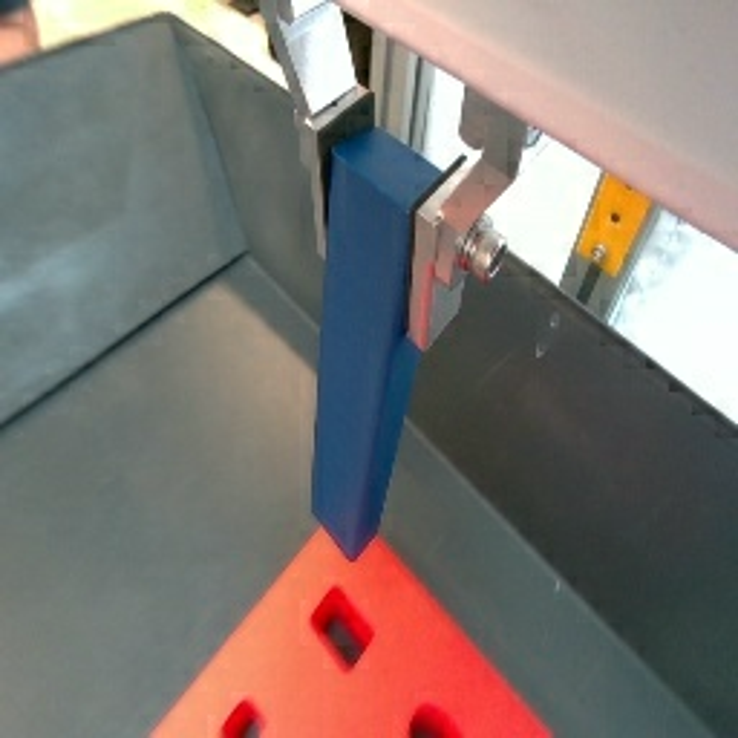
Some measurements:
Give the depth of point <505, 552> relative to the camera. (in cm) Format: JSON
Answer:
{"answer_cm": 36.5}
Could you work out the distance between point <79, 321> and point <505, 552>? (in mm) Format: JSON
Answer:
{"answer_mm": 418}
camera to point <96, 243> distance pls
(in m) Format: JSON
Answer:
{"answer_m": 0.436}
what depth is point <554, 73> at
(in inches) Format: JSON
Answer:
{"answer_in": 2.6}
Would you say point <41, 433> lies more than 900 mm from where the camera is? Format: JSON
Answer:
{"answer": false}
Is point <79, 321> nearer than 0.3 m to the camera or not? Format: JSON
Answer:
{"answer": false}
